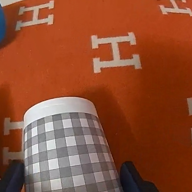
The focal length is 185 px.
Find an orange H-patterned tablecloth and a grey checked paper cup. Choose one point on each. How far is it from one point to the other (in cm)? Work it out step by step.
Orange H-patterned tablecloth: pixel (169, 39), depth ≈ 16.3 cm
Grey checked paper cup: pixel (71, 169), depth ≈ 9.3 cm
Difference in the image plane ≈ 15.1 cm
Depth difference = 16.3 - 9.3 = 7.0 cm
Distance = √(difference in the image plane² + depth difference²) = √(15.1² + 7.0²) = 16.6 cm
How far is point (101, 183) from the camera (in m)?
0.092
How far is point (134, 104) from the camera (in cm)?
15.4
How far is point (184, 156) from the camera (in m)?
0.138
